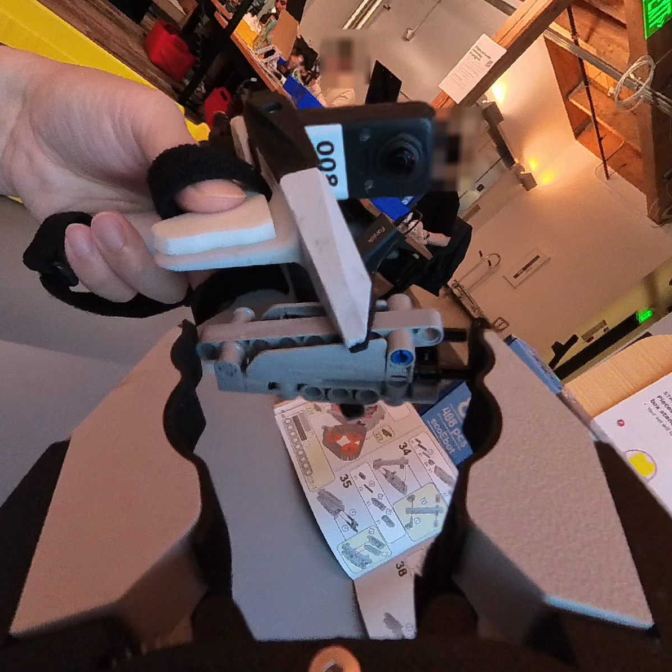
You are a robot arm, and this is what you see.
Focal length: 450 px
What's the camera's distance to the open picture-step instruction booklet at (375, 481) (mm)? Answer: about 383 mm
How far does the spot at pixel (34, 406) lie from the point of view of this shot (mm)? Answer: about 281 mm
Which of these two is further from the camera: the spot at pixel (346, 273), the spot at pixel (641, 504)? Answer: the spot at pixel (346, 273)
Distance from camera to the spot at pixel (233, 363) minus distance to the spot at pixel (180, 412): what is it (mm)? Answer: about 28 mm
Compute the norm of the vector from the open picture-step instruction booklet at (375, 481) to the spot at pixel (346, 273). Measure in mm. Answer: about 296 mm
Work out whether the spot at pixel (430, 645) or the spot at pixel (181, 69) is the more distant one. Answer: the spot at pixel (181, 69)
